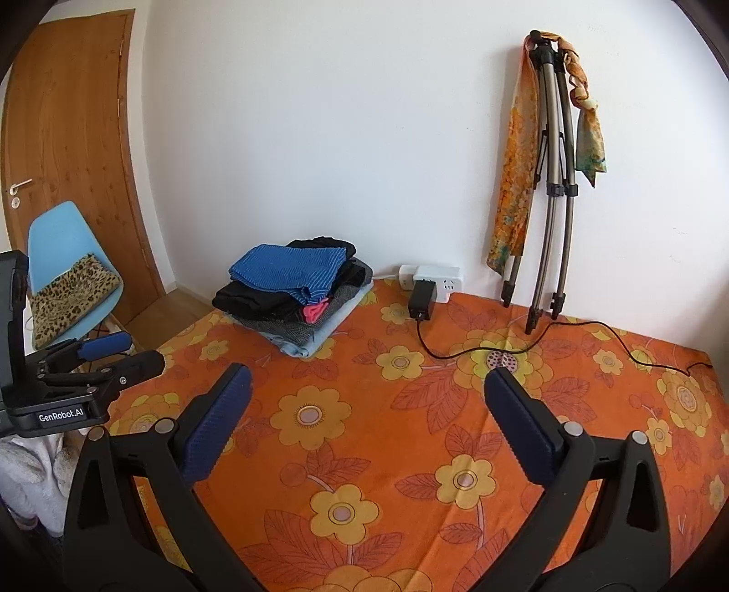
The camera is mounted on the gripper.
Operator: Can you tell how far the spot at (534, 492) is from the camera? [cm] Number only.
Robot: 20.0
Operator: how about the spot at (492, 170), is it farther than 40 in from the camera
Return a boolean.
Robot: False
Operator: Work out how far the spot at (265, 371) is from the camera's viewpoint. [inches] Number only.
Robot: 16.3
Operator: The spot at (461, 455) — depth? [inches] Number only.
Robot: 10.4
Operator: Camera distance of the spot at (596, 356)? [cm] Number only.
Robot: 35.4
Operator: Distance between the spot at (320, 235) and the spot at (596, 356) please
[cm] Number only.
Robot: 67.4
